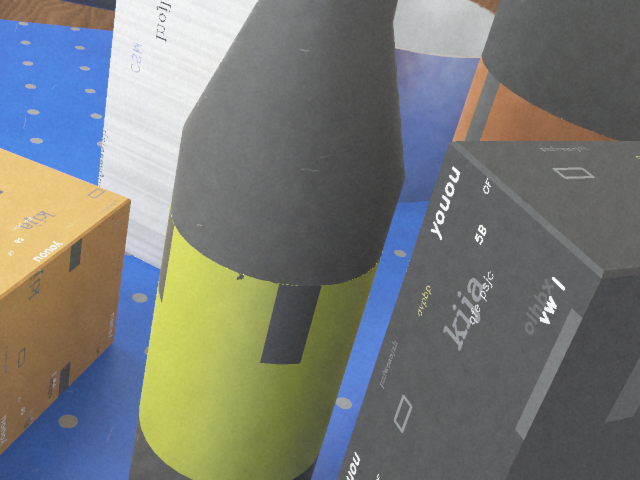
Is distance camera to the spot at pixel (621,305) smaller than 7 centimeters? Answer: no
Estimate how far the spot at pixel (414,449) lies from the spot at pixel (379,254) in the physical scene. (in cm) Answer: approximately 7.1 centimeters
Distance of the spot at pixel (581,290) from the lens? (in cm) Answer: approximately 12.8 centimeters
Report the depth value at the spot at pixel (562,163). (in cm) Answer: approximately 15.6 centimeters
The spot at pixel (379,254) vs the spot at pixel (131,40), which is nearer the lens? Answer: the spot at pixel (379,254)
Which is farther from the spot the photo was taken from, the spot at pixel (428,194) or the spot at pixel (414,449)? Answer: the spot at pixel (428,194)
